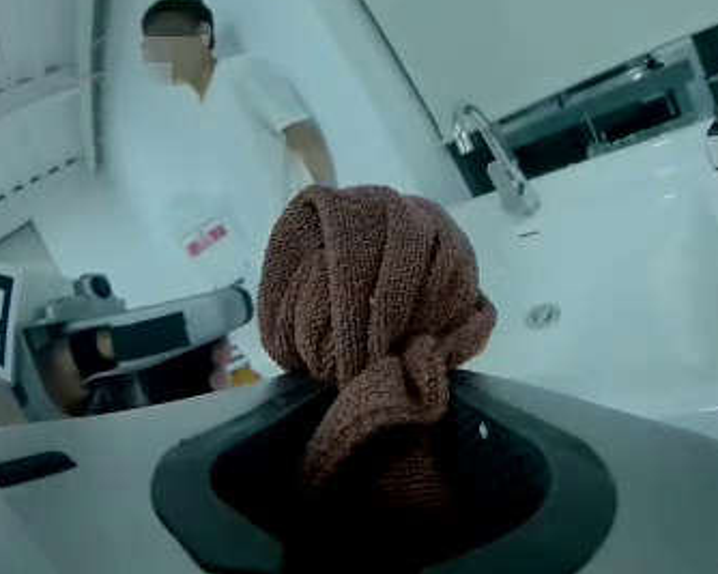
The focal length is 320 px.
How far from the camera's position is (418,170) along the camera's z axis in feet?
2.54

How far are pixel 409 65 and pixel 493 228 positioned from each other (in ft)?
1.71

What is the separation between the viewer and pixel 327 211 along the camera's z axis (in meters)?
0.09

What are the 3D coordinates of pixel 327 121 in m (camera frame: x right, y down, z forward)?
(-0.092, -0.448, 0.809)

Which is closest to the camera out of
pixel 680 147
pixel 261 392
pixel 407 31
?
pixel 261 392

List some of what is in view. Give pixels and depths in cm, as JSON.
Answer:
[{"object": "bunched brown cloth", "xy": [372, 287], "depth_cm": 9.1}]

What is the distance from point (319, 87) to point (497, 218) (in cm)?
57.7

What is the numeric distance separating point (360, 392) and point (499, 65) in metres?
0.81

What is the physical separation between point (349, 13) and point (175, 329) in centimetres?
88.9

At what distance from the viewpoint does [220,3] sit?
0.77m

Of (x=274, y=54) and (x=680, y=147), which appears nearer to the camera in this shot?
(x=680, y=147)

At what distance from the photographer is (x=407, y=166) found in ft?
2.48

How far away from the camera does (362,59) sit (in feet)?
2.25

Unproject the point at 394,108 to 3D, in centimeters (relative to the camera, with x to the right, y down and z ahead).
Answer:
(8.8, -45.4, 74.2)

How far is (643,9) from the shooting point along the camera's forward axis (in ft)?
1.11

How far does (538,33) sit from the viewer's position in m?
0.50

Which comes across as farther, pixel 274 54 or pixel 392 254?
pixel 274 54

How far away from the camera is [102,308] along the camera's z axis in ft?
0.71
